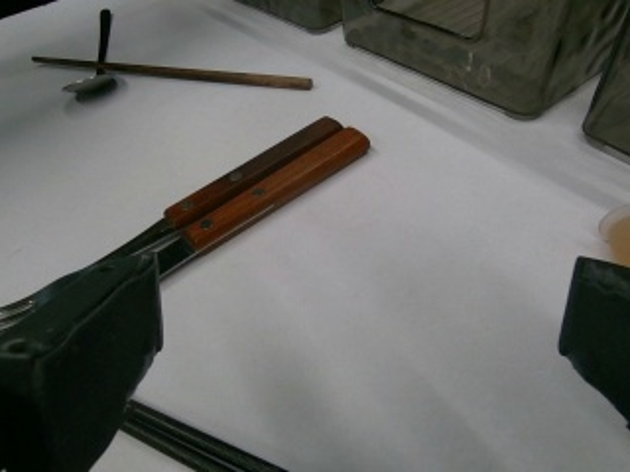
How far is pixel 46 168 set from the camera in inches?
9.94

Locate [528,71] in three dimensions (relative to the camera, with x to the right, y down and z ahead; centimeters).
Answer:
(9.9, -7.6, 19.7)

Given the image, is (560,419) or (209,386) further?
(209,386)

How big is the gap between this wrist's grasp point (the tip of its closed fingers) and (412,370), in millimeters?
51

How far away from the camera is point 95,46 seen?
366mm

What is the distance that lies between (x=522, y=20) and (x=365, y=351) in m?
0.159

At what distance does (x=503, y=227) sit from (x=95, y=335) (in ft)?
0.504

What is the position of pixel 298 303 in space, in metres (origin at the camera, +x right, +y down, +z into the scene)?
(-0.006, 0.026, 0.163)

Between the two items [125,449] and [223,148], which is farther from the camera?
[223,148]

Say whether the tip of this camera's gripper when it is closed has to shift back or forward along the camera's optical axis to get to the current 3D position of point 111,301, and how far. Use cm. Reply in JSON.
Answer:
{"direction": "back", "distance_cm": 4.3}

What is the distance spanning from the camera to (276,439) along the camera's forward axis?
0.132 metres

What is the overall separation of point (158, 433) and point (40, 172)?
189 millimetres

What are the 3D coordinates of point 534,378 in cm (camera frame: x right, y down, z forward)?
(6.8, 4.4, 13.1)

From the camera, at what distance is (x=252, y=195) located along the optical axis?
7.58 inches

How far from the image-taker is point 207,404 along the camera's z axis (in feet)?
0.467

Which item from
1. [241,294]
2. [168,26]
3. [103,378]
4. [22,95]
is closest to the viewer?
[103,378]

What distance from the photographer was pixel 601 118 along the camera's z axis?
0.605ft

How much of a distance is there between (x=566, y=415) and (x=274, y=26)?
1.054 ft

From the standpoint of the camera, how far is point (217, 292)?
173 mm

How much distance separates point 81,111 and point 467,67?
9.82 inches

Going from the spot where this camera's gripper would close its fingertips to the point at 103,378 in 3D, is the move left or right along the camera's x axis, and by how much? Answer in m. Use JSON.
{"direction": "left", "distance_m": 0.042}

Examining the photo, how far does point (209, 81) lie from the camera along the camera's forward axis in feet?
0.958

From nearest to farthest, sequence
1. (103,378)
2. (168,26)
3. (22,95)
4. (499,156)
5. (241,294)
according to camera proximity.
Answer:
(103,378) → (241,294) → (499,156) → (22,95) → (168,26)

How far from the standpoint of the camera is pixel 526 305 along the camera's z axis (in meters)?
0.148

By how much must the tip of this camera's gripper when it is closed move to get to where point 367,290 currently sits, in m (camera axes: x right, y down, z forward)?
(0.010, 0.014, 0.050)

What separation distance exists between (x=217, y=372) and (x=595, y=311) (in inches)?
4.60

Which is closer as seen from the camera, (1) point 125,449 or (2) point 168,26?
(1) point 125,449
